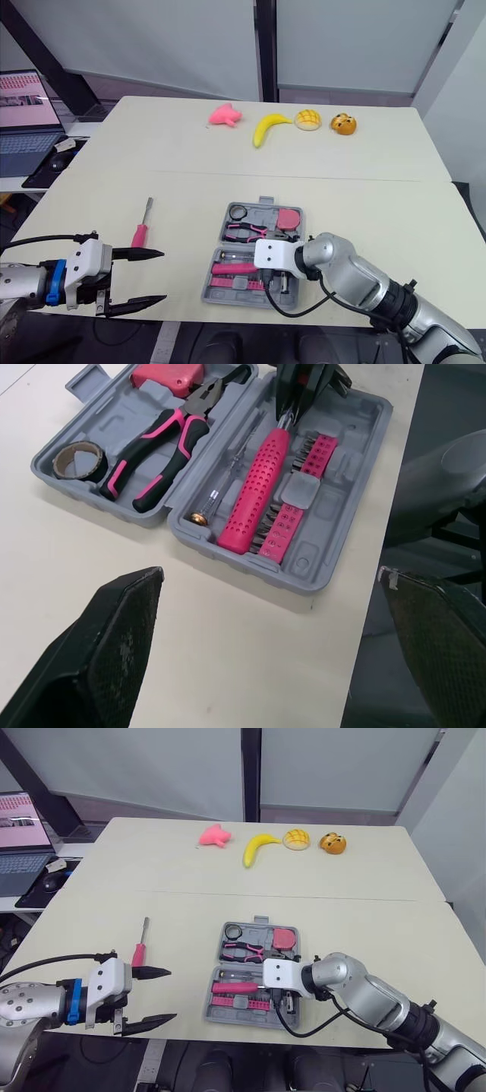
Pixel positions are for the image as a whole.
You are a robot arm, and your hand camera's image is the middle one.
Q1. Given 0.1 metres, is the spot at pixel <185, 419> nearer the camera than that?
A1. no

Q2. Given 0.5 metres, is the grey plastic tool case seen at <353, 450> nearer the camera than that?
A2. yes

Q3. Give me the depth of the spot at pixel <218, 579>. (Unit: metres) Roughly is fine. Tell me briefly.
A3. The spot at pixel <218, 579> sits 0.22 metres from the camera.

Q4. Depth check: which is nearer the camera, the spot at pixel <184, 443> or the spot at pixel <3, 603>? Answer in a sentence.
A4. Of the spot at pixel <184, 443> and the spot at pixel <3, 603>, the camera is closer to the spot at pixel <3, 603>.

